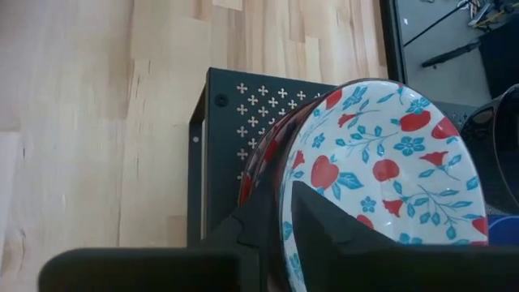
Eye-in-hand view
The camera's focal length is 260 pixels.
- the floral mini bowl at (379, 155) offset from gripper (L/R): 5.8 centimeters to the right.
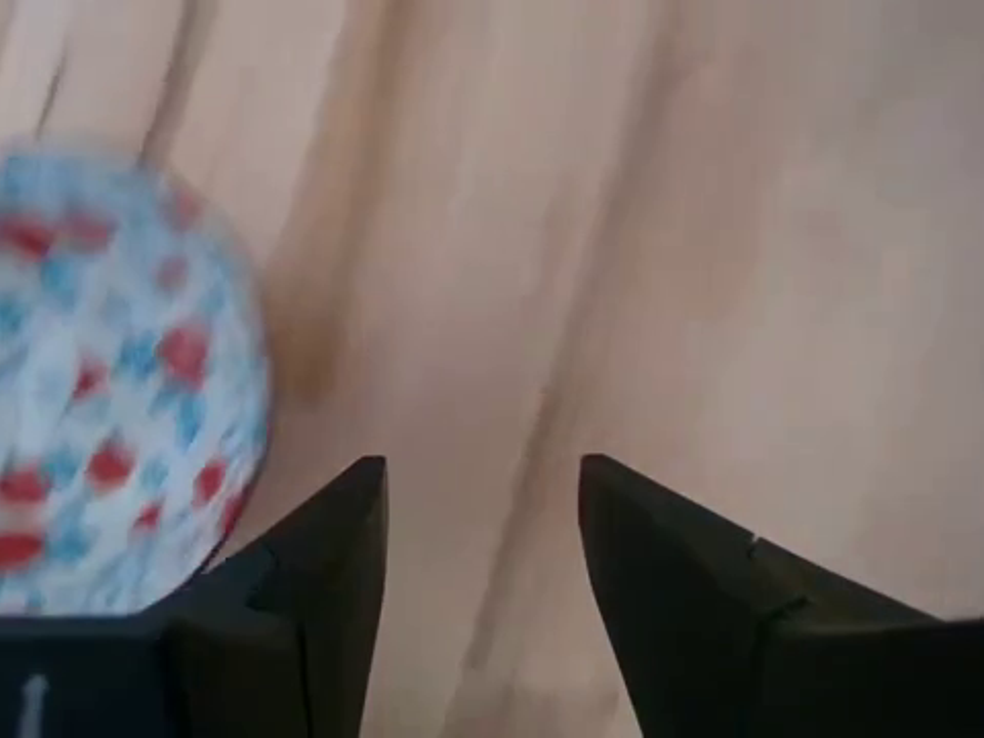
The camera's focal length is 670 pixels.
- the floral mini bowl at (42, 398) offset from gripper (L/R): 11.9 centimeters to the left.
